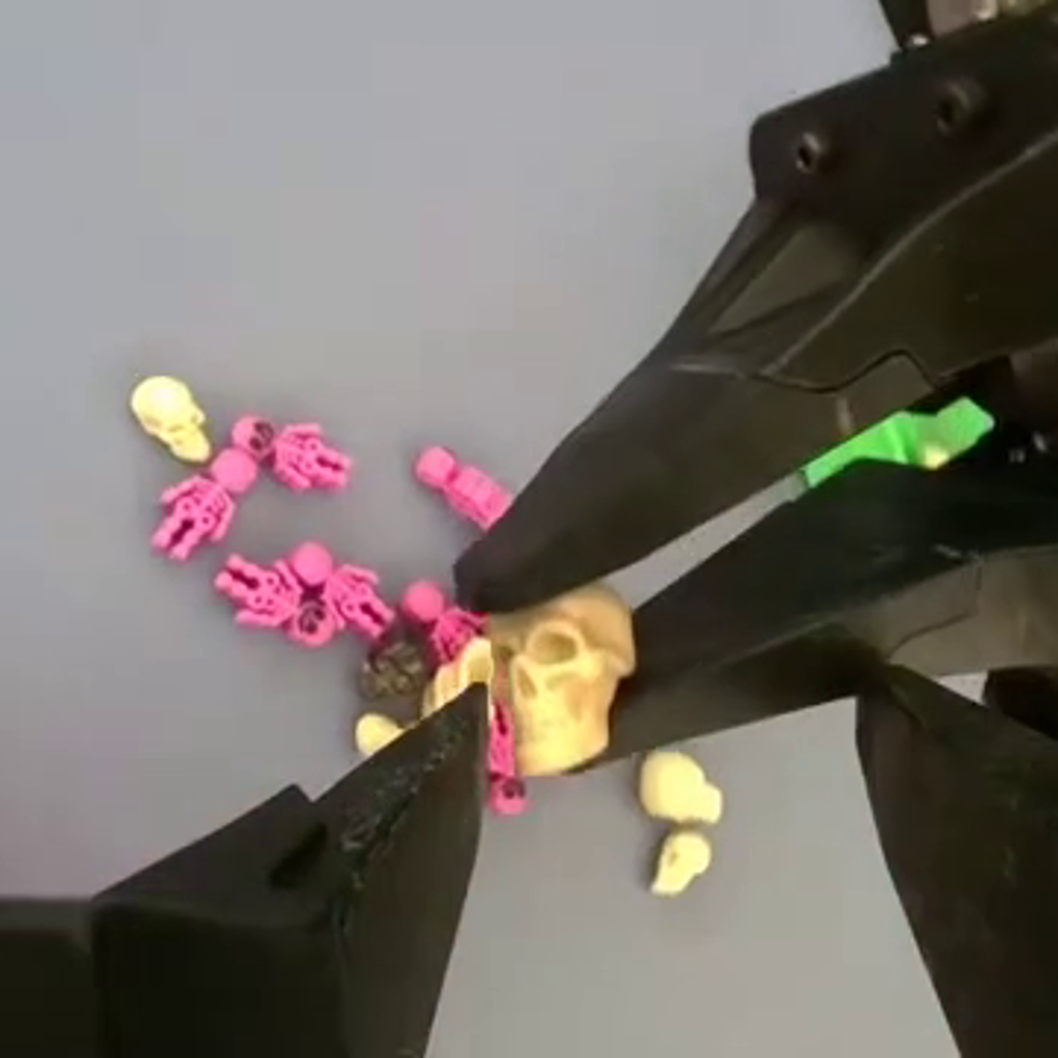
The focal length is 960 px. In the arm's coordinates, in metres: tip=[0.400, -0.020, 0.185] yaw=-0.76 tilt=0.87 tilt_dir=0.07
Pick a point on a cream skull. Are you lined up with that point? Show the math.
Cream skull: pixel (565, 642)
Going straight down, the gripper lands at: (658, 705)
Error right in the picture ≈ -0.013 m
Error up in the picture ≈ 0.006 m
Picture right, in the arm's axes = (cos(yaw), sin(yaw)) = (cos(-0.76), sin(-0.76)) = (0.725, -0.689)
Picture up, in the arm's axes = (-sin(yaw), cos(yaw)) = (0.689, 0.725)
Move = error right * picture right + error up * picture up = -0.013 * (0.725, -0.689) + 0.006 * (0.689, 0.725) = (-0.005, 0.013) m
Goal = tip + move = (0.400, -0.020) + (-0.005, 0.013) = (0.395, -0.007) m
Length of the move = sqrt((-0.005)^2 + 0.013^2) = 0.014 m
Lined up (within 0.02 m)? 0.014 < 0.02, so yes
